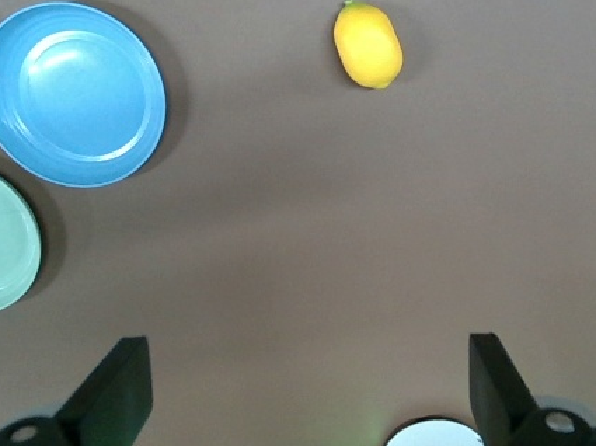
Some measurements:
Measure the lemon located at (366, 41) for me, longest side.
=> 9.0 centimetres
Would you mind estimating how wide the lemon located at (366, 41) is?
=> 5.5 centimetres
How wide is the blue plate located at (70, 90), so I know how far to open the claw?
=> 20.1 centimetres
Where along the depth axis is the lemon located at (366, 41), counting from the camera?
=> 49.9 centimetres
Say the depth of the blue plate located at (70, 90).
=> 57.6 centimetres
